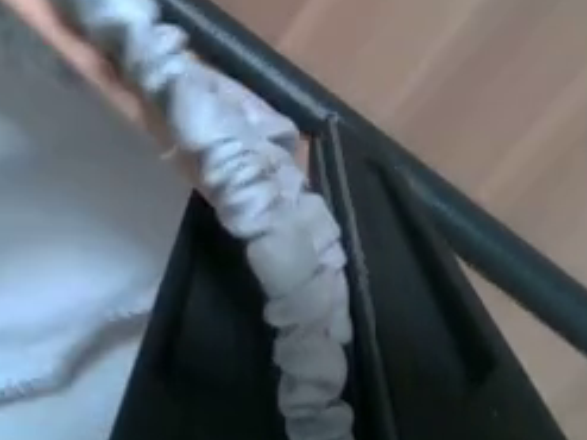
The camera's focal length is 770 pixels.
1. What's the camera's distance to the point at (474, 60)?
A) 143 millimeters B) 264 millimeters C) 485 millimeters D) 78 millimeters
C) 485 millimeters
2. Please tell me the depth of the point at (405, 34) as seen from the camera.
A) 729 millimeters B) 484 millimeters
B) 484 millimeters
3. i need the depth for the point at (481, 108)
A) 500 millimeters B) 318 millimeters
A) 500 millimeters
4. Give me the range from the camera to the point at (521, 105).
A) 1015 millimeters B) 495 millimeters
B) 495 millimeters
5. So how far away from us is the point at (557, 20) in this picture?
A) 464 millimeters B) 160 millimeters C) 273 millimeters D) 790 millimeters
A) 464 millimeters
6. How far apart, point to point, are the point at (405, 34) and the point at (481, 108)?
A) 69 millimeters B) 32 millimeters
A) 69 millimeters
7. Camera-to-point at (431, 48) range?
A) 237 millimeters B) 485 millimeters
B) 485 millimeters
